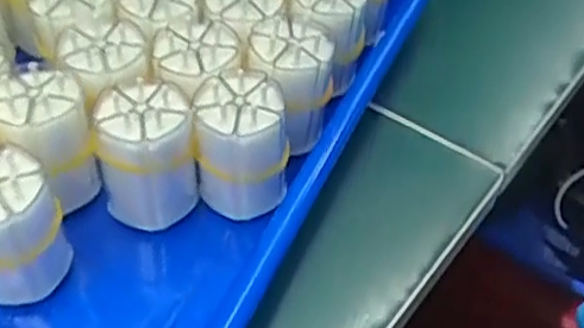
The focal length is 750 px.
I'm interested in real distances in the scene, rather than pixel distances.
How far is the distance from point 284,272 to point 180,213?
0.21 m

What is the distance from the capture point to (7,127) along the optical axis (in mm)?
298

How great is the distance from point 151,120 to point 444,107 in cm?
25.1

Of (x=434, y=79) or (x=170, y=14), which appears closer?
(x=170, y=14)

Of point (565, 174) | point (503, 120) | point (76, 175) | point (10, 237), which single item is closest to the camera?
point (10, 237)

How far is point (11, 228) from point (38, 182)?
0.066 ft

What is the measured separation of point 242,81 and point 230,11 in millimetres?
53

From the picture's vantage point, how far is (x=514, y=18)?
0.35m

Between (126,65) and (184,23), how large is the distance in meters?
0.04

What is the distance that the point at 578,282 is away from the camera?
61.3cm

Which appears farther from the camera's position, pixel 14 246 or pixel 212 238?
pixel 212 238

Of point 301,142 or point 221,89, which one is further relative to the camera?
point 301,142

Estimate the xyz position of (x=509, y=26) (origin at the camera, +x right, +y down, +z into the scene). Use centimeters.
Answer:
(10.5, -6.6, 36.3)

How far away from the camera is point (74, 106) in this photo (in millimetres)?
304

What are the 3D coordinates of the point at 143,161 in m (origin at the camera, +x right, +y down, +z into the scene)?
(-0.059, -0.001, 0.300)

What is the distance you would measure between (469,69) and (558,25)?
54mm

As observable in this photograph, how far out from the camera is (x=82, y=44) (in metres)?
0.33

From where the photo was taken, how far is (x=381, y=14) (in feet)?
1.37

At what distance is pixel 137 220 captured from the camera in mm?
330

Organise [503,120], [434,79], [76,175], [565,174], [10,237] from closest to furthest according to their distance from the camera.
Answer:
[10,237] → [76,175] → [434,79] → [503,120] → [565,174]

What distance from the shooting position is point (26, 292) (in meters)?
0.30

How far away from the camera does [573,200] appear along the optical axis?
69.2 centimetres

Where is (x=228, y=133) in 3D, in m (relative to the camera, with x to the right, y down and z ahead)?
(-0.025, -0.012, 0.299)
